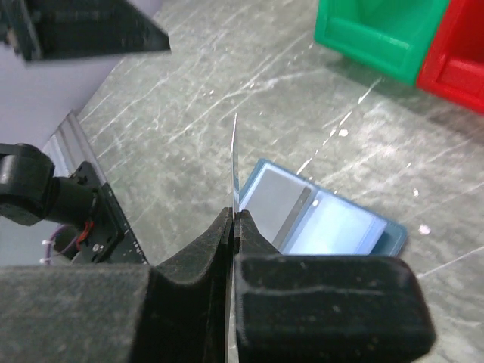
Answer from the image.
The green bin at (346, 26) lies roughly 22.4cm from the fingertips.
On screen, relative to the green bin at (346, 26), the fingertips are lower.
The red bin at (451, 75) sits 18.7cm from the gripper's fingertips.
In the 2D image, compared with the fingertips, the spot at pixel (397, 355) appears lower.
